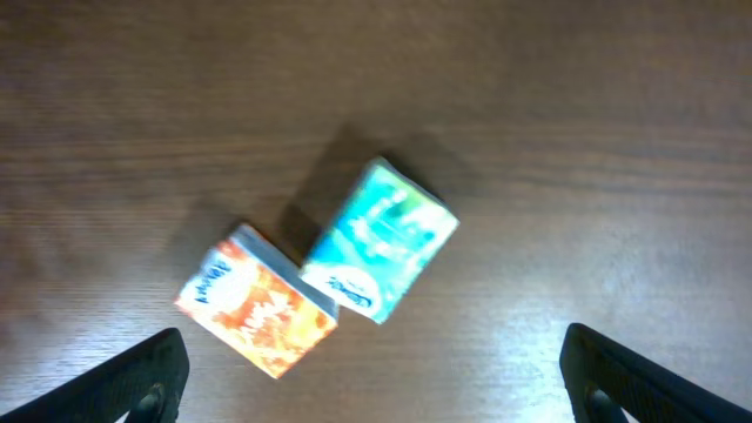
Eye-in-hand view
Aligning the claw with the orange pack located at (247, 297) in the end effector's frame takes 6.7 cm to the left and 5.6 cm down.
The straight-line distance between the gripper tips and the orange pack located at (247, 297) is 12.5 cm.
